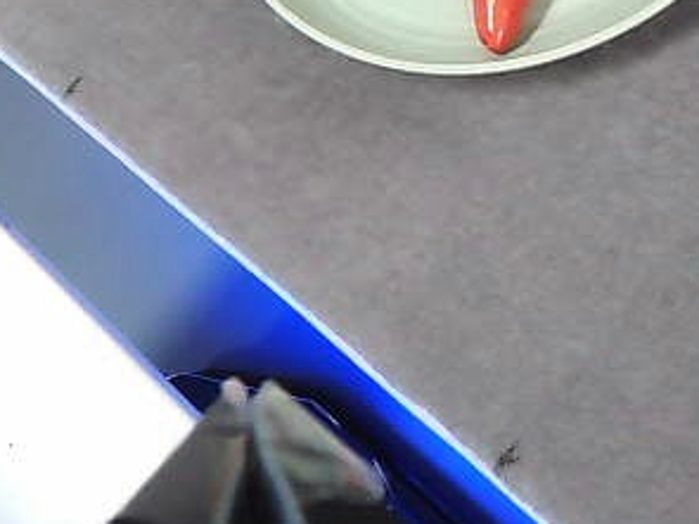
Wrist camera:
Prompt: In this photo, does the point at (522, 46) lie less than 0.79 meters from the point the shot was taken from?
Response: yep

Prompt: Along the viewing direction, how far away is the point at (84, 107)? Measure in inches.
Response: The depth of the point at (84, 107) is 16.1 inches.

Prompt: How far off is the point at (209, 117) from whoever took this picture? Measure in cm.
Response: The distance between the lens and the point at (209, 117) is 39.8 centimeters.

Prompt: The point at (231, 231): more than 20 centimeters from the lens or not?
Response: yep

